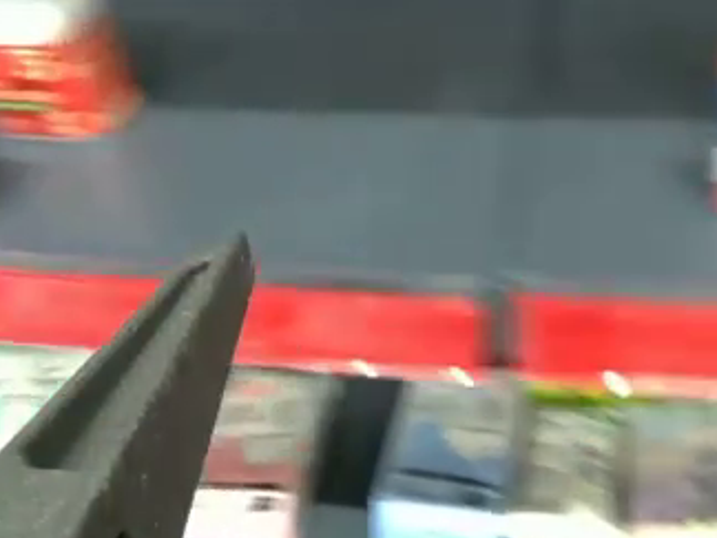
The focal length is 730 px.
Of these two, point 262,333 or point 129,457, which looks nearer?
point 129,457

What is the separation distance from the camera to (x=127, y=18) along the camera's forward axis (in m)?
0.58

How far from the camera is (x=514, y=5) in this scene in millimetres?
516

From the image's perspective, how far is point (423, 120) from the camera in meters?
0.42

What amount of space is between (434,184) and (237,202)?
10.1 cm

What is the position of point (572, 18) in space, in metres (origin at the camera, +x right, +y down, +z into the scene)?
(0.146, -0.173, 0.495)

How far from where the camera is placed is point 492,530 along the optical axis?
2.030ft

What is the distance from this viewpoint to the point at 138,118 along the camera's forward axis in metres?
0.47

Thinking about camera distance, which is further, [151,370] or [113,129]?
[113,129]

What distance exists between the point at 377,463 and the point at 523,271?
1.480ft

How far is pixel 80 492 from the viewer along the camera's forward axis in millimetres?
81

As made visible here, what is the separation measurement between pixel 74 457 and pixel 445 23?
475mm

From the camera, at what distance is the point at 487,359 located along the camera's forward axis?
0.32 meters

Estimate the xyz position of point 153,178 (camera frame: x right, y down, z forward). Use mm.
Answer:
(-111, -49, 419)

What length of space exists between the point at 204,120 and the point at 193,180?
0.201 ft

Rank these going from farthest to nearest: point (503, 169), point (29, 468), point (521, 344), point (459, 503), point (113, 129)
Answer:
1. point (459, 503)
2. point (113, 129)
3. point (503, 169)
4. point (521, 344)
5. point (29, 468)

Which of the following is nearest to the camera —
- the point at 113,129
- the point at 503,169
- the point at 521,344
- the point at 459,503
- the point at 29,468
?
the point at 29,468

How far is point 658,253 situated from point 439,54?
0.23 meters

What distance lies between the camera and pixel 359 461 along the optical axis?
0.73 meters

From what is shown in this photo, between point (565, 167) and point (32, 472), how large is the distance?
1.075ft

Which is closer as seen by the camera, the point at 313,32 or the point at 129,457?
the point at 129,457

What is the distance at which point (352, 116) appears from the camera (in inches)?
17.29

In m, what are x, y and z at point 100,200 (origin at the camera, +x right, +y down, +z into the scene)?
(-0.135, -0.036, 0.410)
